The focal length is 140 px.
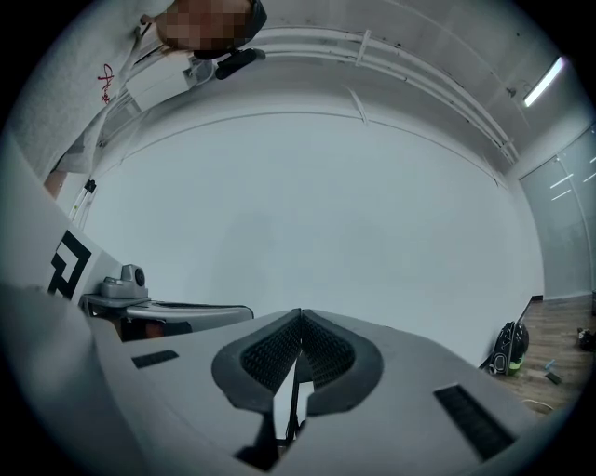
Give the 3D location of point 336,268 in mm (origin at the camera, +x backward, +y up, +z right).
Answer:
(-533, -122, 146)

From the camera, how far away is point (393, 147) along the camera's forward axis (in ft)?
2.40

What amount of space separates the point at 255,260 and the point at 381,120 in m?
1.30

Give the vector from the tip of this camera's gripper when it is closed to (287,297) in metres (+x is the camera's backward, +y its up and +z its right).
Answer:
(-0.395, -0.172, -0.038)

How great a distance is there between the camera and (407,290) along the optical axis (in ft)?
1.66

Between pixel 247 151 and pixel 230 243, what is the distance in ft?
1.66

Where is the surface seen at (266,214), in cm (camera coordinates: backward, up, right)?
(-58.1, 9.7, -13.8)

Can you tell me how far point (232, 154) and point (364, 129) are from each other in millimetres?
855

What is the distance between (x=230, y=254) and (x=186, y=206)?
353 millimetres

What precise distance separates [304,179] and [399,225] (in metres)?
0.50

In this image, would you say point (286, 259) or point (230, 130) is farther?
point (230, 130)

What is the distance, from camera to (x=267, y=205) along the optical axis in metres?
0.59

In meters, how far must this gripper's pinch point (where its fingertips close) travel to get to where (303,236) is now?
0.46

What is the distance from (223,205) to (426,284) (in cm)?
101.4

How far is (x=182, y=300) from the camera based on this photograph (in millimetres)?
472

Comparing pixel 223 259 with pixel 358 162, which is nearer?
pixel 223 259

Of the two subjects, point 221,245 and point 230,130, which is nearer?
point 221,245

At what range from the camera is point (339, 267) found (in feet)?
1.75

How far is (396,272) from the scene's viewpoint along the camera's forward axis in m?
0.53

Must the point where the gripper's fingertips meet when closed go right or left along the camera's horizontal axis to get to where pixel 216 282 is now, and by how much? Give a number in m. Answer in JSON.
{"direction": "left", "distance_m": 0.326}

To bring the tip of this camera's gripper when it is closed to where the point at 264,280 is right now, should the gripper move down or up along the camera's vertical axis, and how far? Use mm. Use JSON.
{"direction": "down", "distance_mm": 112}

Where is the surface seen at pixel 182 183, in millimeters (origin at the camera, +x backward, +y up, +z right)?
(-605, 290, -629)

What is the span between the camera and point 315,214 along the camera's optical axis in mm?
588

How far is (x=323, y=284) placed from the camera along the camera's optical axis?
0.52 metres

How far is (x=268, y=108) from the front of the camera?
0.77 m
